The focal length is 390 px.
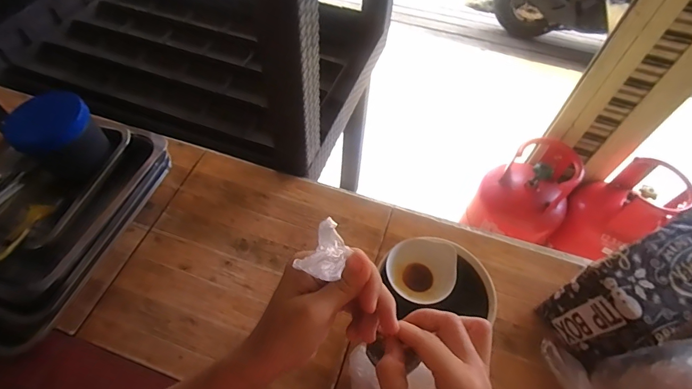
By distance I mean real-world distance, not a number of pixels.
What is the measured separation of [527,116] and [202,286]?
195.7 centimetres

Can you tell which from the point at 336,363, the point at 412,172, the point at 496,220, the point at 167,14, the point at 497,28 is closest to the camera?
the point at 336,363

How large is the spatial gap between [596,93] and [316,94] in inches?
35.02

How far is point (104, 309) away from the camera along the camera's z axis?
0.61 metres

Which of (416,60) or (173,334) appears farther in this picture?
(416,60)

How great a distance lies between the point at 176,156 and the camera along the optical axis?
76.7cm

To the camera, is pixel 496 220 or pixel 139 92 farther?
pixel 496 220

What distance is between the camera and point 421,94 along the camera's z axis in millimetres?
2090

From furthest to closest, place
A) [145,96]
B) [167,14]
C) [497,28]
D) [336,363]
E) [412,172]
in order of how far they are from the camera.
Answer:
1. [497,28]
2. [412,172]
3. [167,14]
4. [145,96]
5. [336,363]

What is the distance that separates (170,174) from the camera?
2.389 feet

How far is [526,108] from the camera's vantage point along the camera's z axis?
6.907ft

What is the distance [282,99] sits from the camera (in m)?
0.63

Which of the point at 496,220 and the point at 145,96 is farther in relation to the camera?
the point at 496,220

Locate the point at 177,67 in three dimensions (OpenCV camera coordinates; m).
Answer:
(-0.456, -0.344, 1.039)

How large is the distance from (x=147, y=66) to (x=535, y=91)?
1960 millimetres

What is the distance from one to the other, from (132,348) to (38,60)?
2.910ft

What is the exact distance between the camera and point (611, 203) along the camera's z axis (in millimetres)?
1245

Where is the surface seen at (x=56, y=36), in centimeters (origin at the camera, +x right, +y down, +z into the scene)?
(-80.7, -44.1, 106.2)

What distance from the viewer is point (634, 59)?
101.4 cm

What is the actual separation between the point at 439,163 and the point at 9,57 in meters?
1.77

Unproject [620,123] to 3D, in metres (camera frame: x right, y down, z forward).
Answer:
(0.821, -0.213, 1.177)

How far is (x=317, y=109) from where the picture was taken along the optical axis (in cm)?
69.6

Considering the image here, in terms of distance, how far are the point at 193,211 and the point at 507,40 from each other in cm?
247.7
